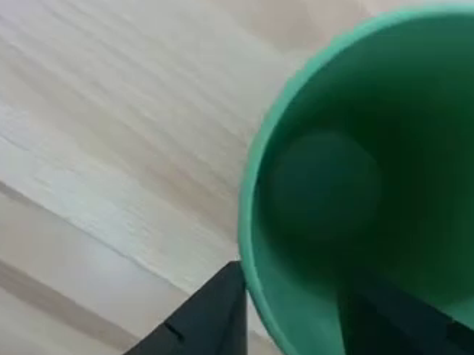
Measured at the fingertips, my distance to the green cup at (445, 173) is 7.6 cm.
